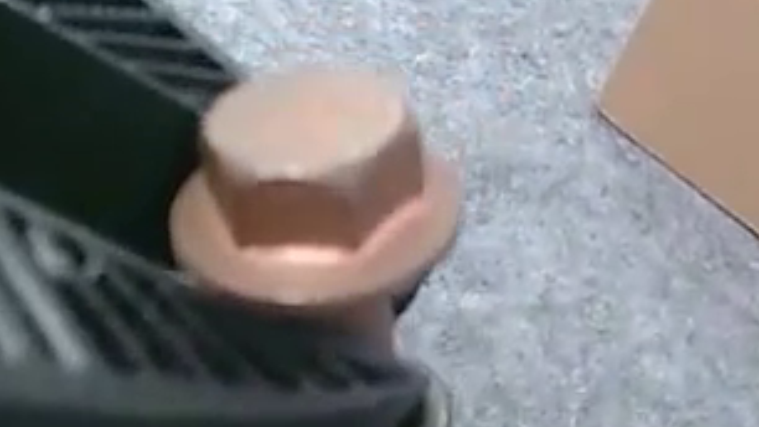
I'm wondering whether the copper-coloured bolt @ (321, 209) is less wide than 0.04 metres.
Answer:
yes
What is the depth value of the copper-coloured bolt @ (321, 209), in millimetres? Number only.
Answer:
77
